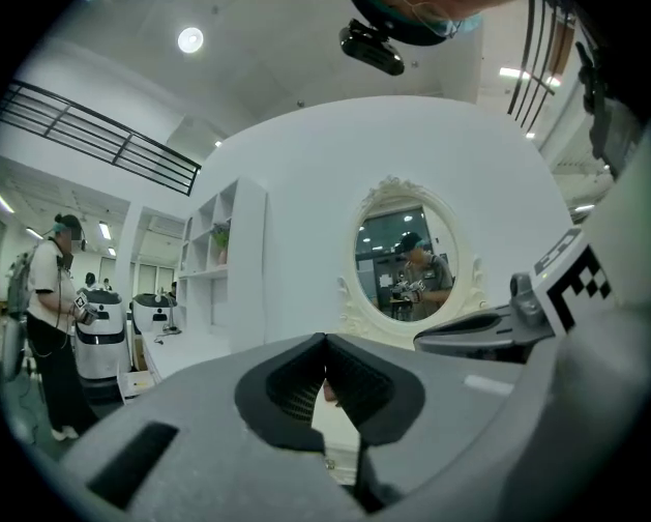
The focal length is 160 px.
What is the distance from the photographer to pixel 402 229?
684mm

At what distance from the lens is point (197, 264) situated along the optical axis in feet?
3.761

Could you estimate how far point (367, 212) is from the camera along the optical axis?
74.7cm

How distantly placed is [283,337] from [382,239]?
0.767 metres

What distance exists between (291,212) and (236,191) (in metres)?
0.405

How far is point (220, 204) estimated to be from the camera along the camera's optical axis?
40.65 inches

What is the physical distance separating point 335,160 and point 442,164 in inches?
24.39

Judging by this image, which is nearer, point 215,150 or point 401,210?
point 401,210

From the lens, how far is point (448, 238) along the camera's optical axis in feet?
1.925

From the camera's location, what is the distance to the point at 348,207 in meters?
0.802

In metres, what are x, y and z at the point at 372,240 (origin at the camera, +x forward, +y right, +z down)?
(0.734, 0.224, -0.097)

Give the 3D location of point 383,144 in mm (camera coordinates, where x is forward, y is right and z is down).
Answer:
(768, 344, -687)

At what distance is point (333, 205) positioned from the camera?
0.842 metres

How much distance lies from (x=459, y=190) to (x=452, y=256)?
12.52 inches

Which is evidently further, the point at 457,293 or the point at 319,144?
the point at 319,144

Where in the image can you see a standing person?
(51, 306)

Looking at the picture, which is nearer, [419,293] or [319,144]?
[419,293]

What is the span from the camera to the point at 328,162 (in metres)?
0.920
